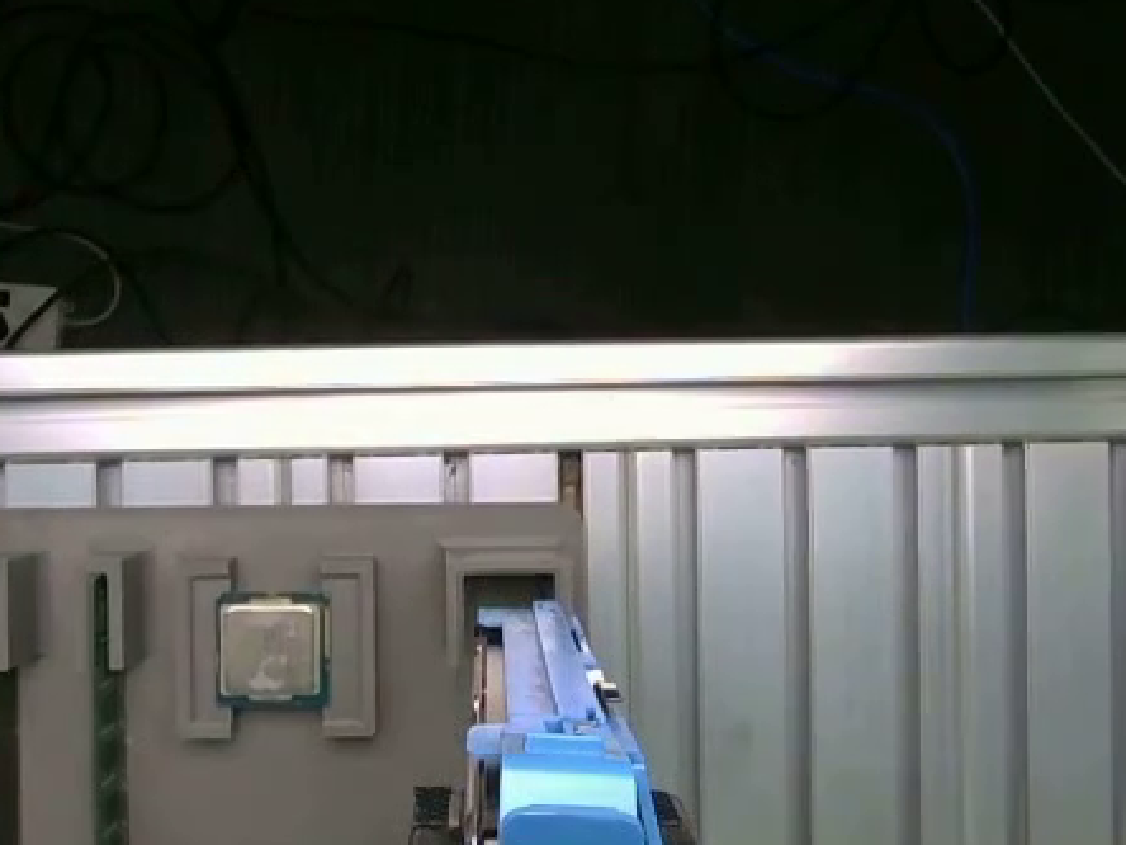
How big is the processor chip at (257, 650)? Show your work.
Physical size ≈ 3.5 cm
Edges: (219, 650), (328, 650)
Apparent size = 328 - 219 = 109 px
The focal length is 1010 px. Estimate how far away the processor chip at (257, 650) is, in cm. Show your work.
Distance = focal length · physical size / apparent size = 1010 · 3.5 / 109 = 32.4 cm
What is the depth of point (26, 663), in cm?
32.5
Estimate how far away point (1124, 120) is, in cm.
122.0
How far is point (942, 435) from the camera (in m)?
0.36
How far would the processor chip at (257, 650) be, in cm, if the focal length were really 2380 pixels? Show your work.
Distance = focal length · physical size / apparent size = 2380 · 3.5 / 109 = 76.4 cm
